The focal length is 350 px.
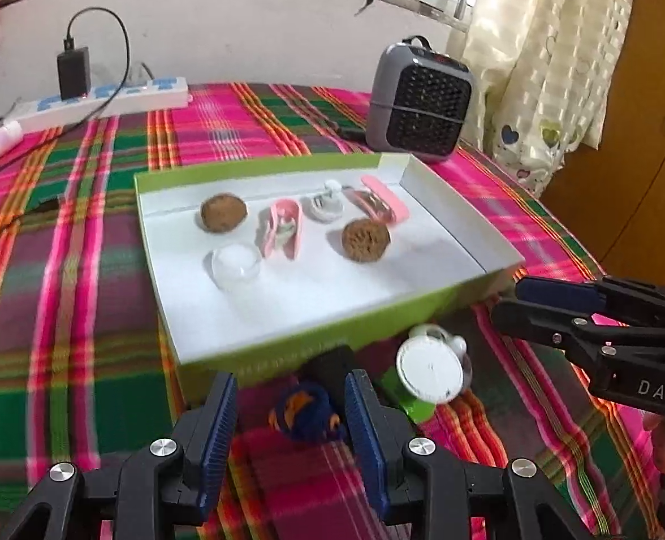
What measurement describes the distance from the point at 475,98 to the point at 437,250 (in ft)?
2.118

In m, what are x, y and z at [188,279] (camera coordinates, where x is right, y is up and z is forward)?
(-0.082, -0.005, 0.188)

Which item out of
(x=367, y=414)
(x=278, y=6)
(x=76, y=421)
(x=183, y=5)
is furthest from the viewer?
(x=278, y=6)

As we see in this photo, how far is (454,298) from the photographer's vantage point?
0.665ft

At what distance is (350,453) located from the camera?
14.3cm

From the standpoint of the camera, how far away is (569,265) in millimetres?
331

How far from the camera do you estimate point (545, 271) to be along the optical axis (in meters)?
0.302

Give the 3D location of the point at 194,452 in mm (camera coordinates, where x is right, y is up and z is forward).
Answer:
(-32, -44, 70)

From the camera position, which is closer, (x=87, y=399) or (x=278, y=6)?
(x=87, y=399)

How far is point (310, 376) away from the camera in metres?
0.157

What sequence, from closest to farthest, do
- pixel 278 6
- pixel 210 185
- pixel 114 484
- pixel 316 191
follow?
pixel 114 484, pixel 210 185, pixel 316 191, pixel 278 6

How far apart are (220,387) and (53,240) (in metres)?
0.188

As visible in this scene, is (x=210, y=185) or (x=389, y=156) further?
(x=389, y=156)

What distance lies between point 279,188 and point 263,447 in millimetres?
190

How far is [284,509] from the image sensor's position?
0.386 feet

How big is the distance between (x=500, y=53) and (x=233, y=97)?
2.015 ft

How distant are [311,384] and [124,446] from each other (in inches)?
3.48

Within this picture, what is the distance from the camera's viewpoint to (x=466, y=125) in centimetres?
76.8

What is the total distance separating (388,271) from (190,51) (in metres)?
0.519

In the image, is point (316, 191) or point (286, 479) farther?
point (316, 191)

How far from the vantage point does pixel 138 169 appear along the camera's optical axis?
0.259 meters

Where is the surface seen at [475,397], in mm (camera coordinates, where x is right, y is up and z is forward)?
(85, -72, 181)

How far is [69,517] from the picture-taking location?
1.62 inches
